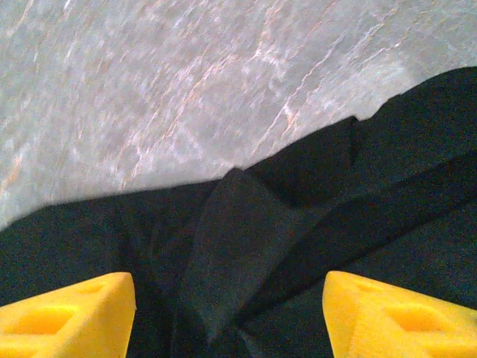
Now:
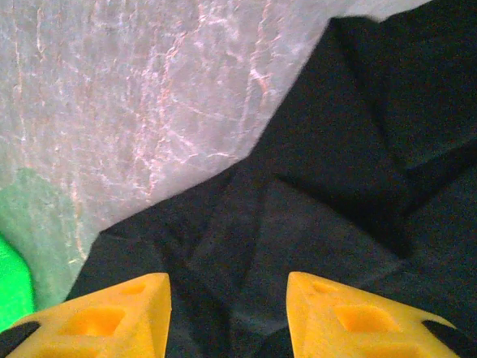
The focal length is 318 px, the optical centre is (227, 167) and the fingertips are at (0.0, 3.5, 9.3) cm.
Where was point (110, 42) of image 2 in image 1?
[156, 35]
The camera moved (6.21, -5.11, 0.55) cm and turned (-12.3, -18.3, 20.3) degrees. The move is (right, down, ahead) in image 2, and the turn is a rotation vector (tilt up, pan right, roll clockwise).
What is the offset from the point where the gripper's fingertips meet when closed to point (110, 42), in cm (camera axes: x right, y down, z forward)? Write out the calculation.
In image 1: (156, 35)
Lens distortion: small
With the camera's turn undone = (156, 35) rotated by (12.3, 18.3, -20.3) degrees = (198, -26)
Shift in x = 198 - 110 = 88 px
Pixels from centre = 198 - 227 = -29 px
Depth = (focal length * move right - pixels from centre * move ahead) / shift = (318 * 6.21 - (-29) * 0.55) / 88 = (1974.78 - (-15.95)) / 88 = 1990.73 / 88 = 22.6 cm
Right of the camera = (x - centre x) * depth / focal length = (110 - 227) * 22.6 / 318 = -8.3 cm
Down from the camera = (y - centre y) * depth / focal length = (42 - 167) * 22.6 / 318 = -8.9 cm
From the fingertips = (right, down, depth) - fingertips = (-8.3, -8.9, 22.6) - (0.0, 3.5, 9.3) = (-8.3, -12.4, 13.3) cm
Is that point where the fingertips would close? no
